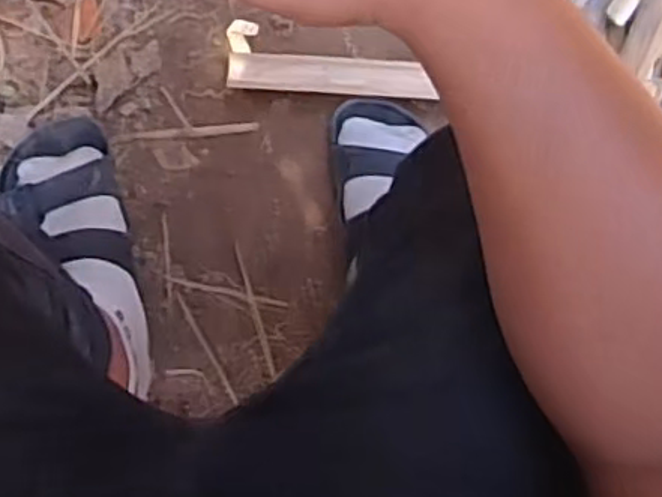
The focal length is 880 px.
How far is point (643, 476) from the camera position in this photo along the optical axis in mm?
325

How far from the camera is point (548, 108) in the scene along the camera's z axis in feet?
1.006

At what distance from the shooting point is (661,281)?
31.0 centimetres

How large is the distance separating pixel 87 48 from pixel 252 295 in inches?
11.01

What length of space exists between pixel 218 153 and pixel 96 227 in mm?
139

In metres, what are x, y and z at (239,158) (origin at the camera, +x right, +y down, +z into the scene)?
(-0.087, -0.088, 0.847)

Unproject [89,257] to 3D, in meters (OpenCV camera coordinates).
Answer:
(-0.199, 0.005, 0.752)

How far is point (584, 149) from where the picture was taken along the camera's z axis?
1.011 feet

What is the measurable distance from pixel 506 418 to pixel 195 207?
50.3cm

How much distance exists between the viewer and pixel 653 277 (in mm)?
310

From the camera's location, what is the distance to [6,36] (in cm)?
81.1

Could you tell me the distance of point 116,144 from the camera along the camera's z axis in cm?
83.4

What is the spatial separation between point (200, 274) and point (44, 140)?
7.29 inches

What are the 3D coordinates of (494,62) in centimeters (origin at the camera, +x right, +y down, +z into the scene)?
(5.9, -6.8, 30.9)

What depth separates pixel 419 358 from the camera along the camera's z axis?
1.386 ft

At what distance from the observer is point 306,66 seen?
81.3 cm
